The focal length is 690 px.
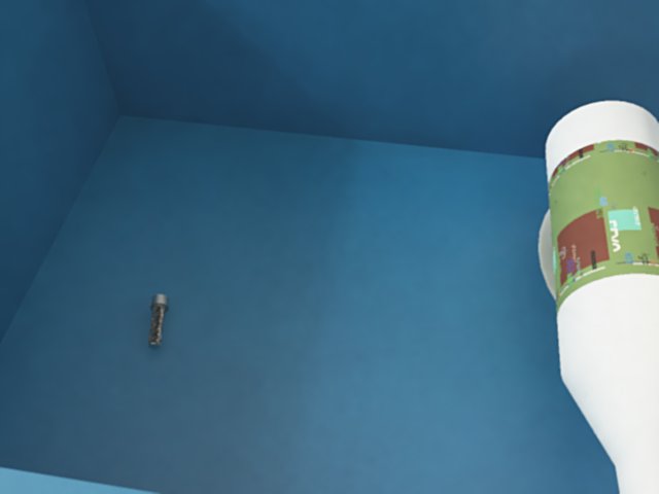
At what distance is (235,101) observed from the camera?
1.857ft

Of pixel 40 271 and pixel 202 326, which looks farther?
pixel 40 271

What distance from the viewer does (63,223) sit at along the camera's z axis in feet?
1.713

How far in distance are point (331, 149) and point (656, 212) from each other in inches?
10.45

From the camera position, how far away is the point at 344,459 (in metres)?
0.406

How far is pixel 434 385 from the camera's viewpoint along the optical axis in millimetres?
435

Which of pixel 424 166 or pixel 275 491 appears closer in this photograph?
pixel 275 491

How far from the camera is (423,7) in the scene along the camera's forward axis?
1.551 ft

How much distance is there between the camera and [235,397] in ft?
1.414

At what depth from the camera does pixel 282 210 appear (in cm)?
52.9

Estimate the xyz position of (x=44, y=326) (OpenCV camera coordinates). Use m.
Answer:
(-0.193, 0.054, 0.465)

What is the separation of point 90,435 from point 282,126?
0.290 meters

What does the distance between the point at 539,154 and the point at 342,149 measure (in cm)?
16.0

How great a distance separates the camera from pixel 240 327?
463 millimetres

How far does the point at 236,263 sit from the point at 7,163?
6.45 inches

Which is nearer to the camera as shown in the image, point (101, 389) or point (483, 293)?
point (101, 389)

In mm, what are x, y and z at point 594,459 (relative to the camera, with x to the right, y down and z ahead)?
(156, 125, 404)
